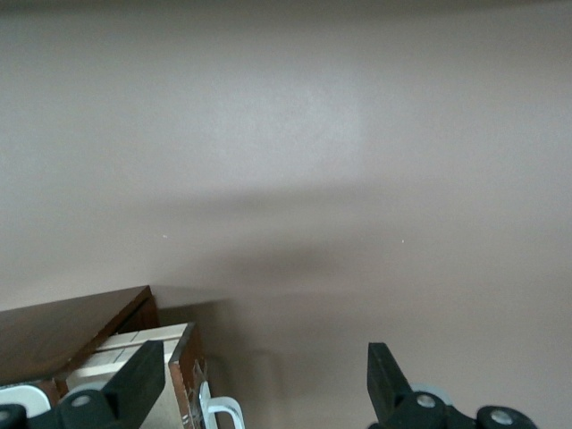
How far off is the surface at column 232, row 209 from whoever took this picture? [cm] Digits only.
47.9
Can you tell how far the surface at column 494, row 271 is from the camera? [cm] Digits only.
50.3
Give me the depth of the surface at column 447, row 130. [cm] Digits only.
46.5
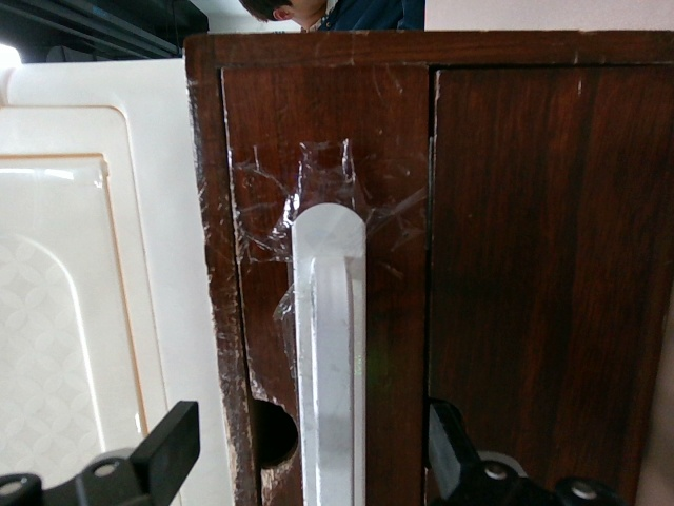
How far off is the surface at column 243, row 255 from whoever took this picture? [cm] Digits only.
17.2
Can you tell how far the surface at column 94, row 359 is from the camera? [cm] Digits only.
19.4
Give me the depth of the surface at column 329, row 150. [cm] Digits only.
16.2
